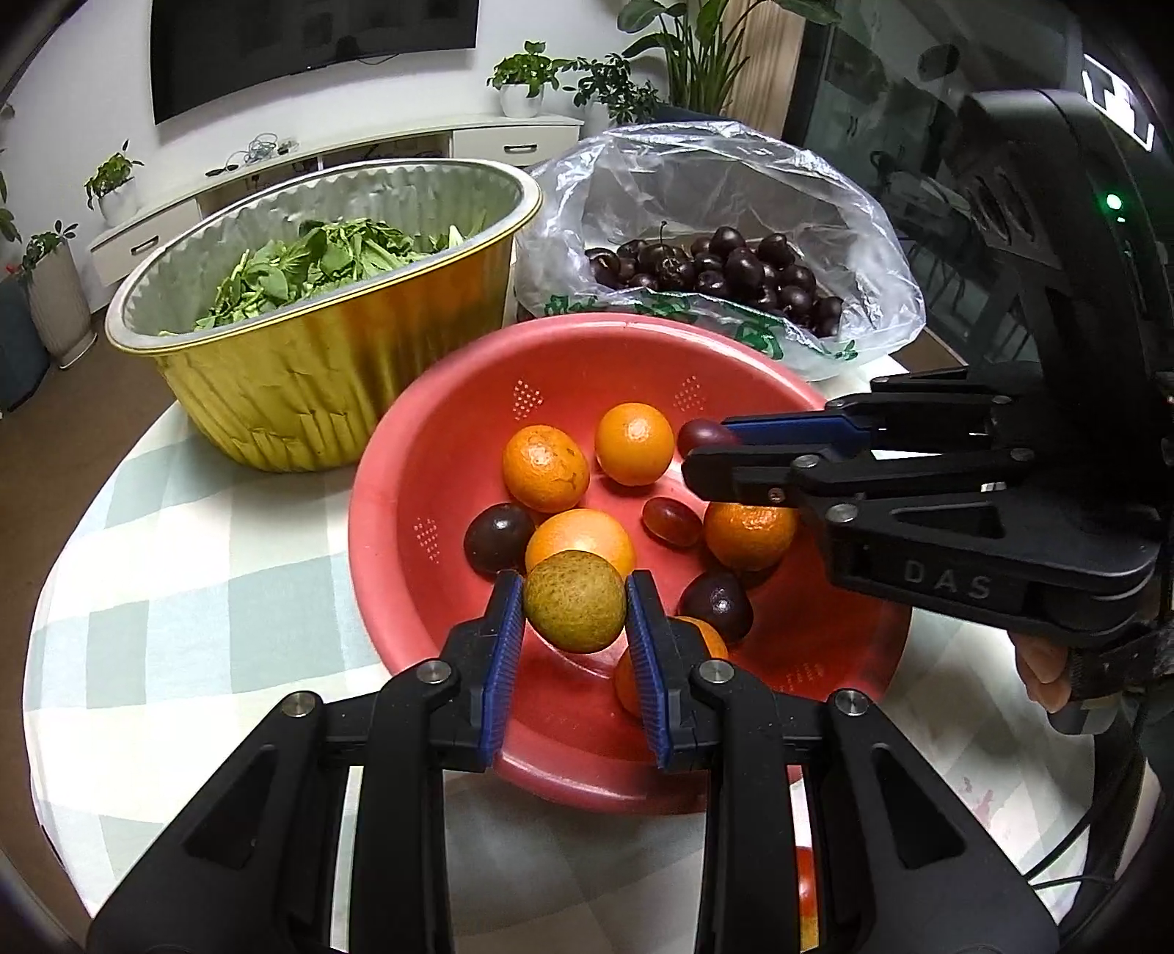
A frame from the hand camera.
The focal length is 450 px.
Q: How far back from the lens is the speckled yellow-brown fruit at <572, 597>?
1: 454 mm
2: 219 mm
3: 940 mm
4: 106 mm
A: 4
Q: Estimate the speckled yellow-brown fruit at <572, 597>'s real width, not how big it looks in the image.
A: 26 mm
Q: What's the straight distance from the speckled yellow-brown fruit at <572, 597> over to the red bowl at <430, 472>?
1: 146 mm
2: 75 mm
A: 2
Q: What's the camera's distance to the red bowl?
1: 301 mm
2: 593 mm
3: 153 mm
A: 3
